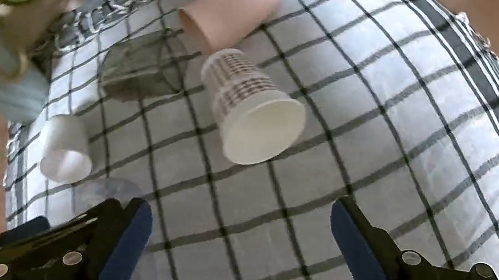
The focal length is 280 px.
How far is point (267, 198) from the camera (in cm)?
23.7
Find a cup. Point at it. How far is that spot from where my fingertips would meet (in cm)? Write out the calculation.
Where the fingertips would meet: at (243, 203), depth ≈ 12.9 cm
Cup: at (258, 118), depth ≈ 21.2 cm
Forward = object depth - fingertip depth = 21.2 - 12.9 = 8.3 cm
Right of the fingertips ≈ 1.2 cm
Down from the fingertips ≈ -4.2 cm
Straight-line distance = sqrt(forward^2 + right^2 + down^2) = sqrt(8.3^2 + 1.2^2 + (-4.2)^2) = 9.4 cm
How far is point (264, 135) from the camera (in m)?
0.228
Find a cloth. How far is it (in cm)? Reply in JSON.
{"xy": [420, 124], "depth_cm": 22.2}
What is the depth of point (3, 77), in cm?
29.5
